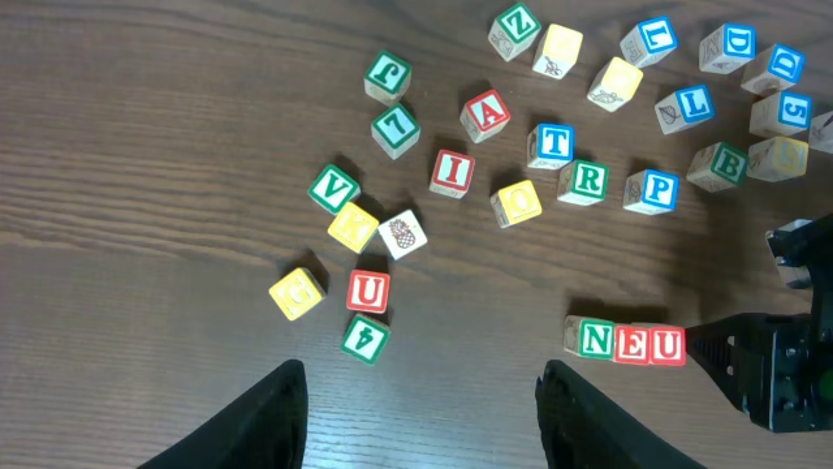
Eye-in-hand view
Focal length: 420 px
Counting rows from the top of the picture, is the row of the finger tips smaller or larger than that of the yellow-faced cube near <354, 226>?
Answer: larger
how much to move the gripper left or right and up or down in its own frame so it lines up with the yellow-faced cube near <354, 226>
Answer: left 5.1 cm / down 6.8 cm
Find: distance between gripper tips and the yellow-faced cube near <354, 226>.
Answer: 24.5 cm
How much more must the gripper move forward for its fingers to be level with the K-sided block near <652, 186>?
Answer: 26.6 cm
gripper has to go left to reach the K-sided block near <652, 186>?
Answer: no
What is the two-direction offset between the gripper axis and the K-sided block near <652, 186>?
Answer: right 19.7 cm / down 4.8 cm
